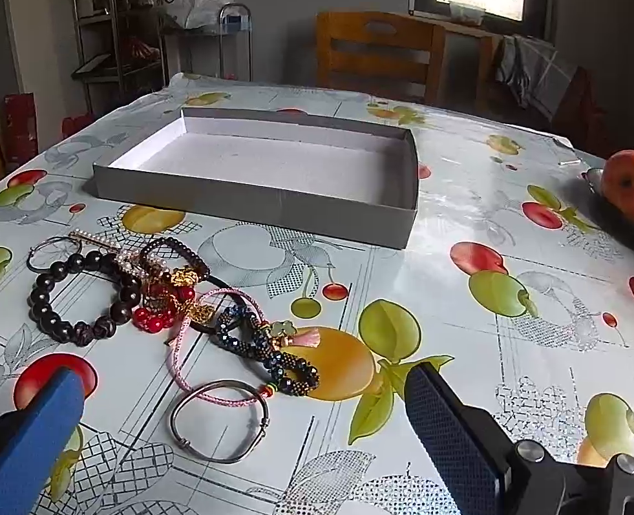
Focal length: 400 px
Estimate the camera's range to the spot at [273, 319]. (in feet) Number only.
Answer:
0.8
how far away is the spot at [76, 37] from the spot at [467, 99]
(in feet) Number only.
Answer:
7.8
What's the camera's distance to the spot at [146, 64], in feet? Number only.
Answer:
7.5
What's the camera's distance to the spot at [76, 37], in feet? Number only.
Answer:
6.5
